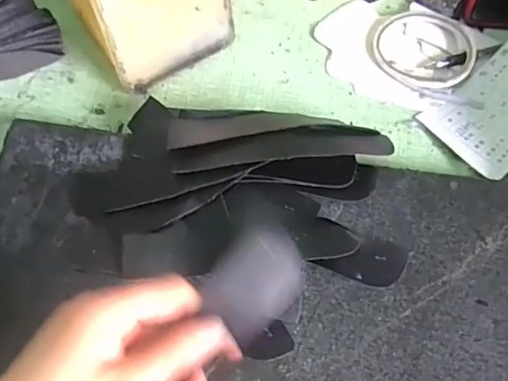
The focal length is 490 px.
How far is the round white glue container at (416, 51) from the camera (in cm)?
46.1
